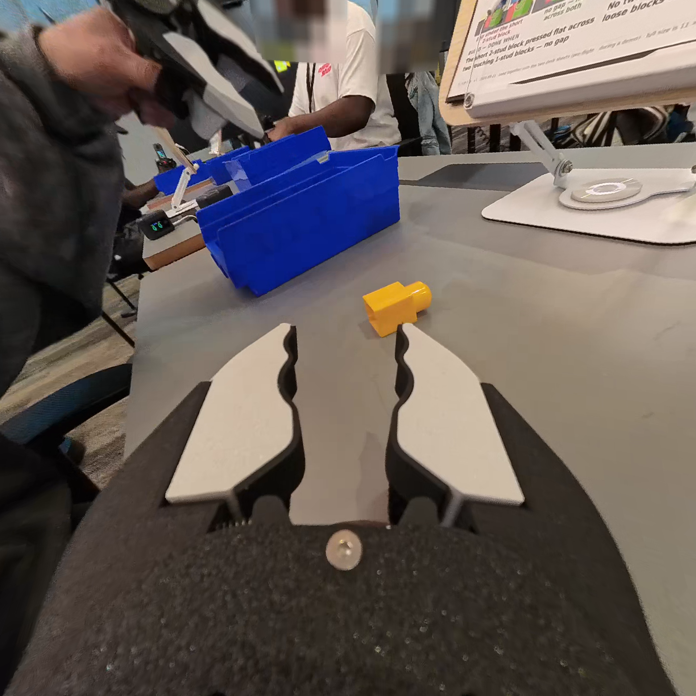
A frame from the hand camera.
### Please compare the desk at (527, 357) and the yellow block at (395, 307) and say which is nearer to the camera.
the desk

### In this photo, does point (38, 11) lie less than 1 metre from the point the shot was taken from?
no

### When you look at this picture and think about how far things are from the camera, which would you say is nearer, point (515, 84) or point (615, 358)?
point (615, 358)

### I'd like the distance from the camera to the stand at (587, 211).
0.330 metres

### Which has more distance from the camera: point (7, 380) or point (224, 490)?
point (7, 380)

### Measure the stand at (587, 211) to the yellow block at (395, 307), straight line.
0.267 metres

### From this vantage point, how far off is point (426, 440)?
0.073 metres

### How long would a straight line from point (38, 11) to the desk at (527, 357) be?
5.711 metres

